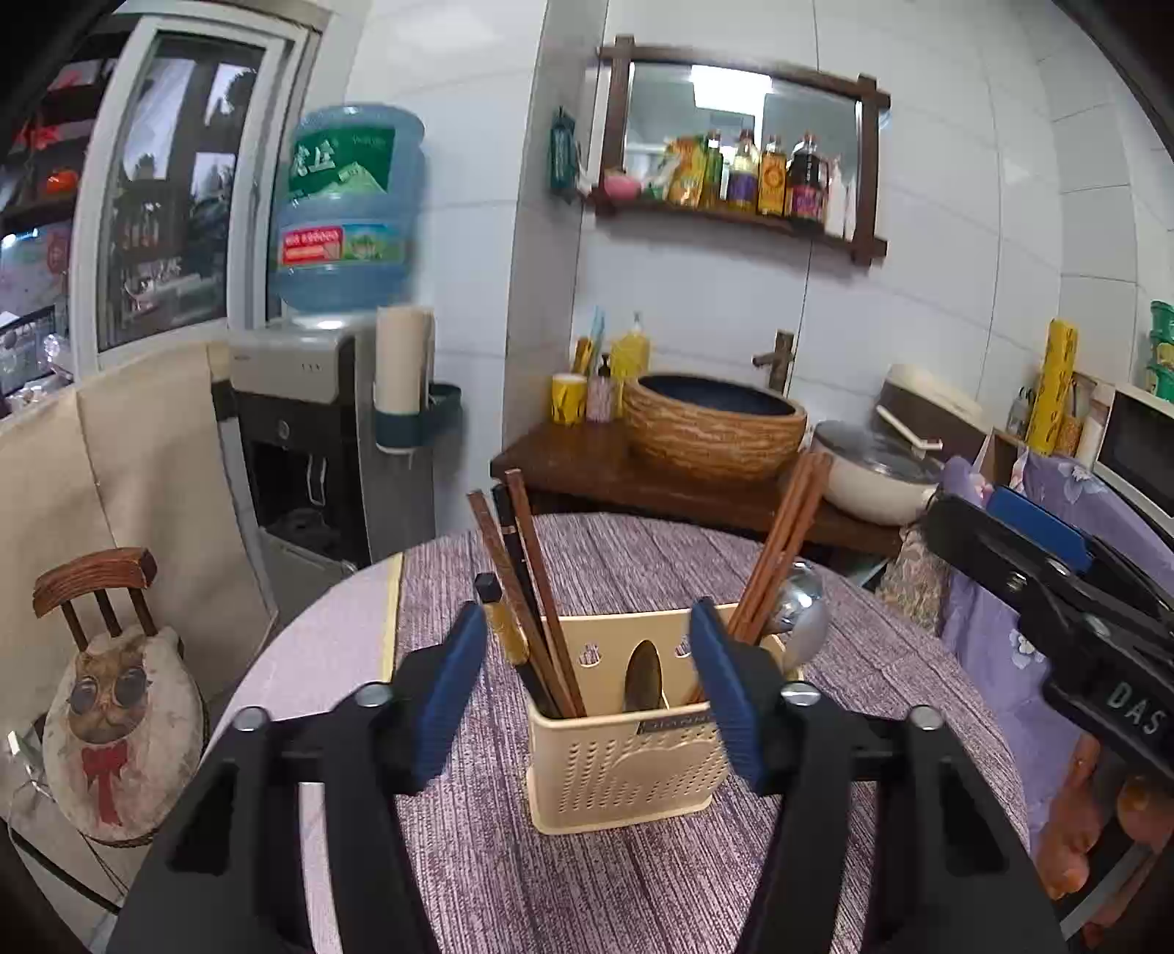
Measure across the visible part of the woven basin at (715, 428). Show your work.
True size ≈ 33.6 cm
Opposite edges: (624, 409), (798, 448)
Size in the image = √((798 - 624)² + (448 - 409)²) = 178 px
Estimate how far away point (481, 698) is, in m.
0.348
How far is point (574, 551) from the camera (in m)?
0.570
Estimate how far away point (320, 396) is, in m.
0.594
